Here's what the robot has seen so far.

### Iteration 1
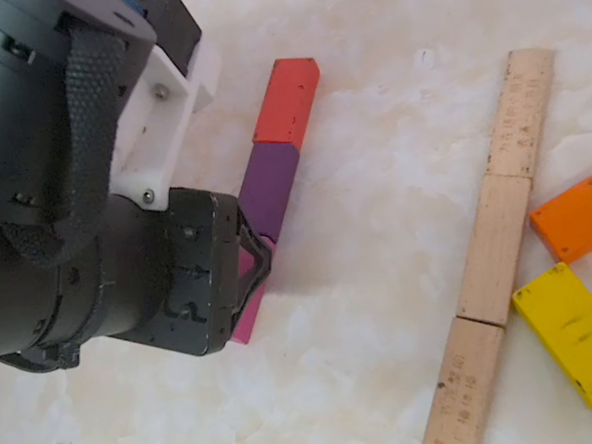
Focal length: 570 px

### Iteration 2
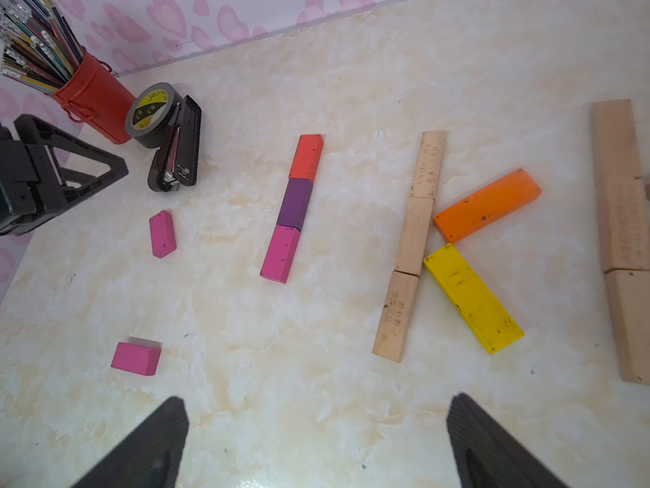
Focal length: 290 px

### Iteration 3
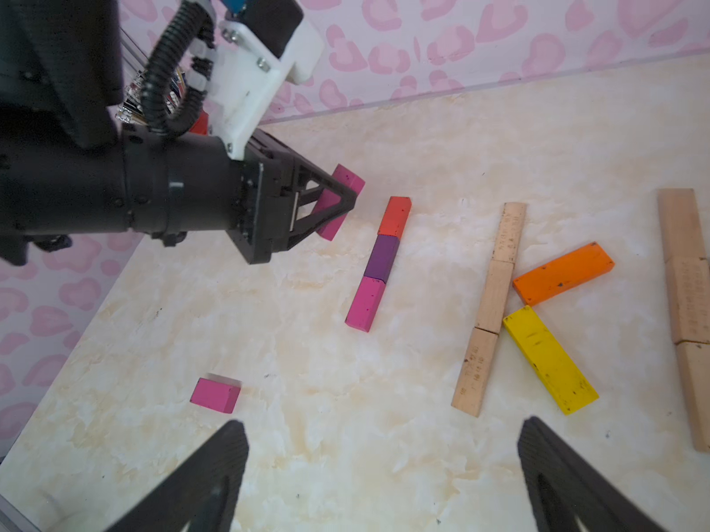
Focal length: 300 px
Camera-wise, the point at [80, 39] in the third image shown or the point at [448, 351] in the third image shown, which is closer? the point at [80, 39] in the third image shown
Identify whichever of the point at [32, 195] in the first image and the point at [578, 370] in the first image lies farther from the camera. the point at [578, 370] in the first image
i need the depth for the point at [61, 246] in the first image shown 17.8 cm
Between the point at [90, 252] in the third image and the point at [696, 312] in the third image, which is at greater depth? the point at [90, 252] in the third image
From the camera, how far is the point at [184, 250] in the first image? 24.3 cm
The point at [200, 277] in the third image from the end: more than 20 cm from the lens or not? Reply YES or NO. YES
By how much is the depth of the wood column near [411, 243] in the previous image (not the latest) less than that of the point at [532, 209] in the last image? 5.8 cm
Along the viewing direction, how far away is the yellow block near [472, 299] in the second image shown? 25.5 cm
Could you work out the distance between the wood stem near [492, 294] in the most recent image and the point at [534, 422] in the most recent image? 24.0 cm
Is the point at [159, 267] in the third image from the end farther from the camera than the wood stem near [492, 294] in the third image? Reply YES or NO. NO
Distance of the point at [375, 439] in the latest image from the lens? 30.2 cm
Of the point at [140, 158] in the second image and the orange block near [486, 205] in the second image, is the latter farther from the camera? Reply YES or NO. NO
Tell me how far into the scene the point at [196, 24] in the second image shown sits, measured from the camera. 53.7 cm
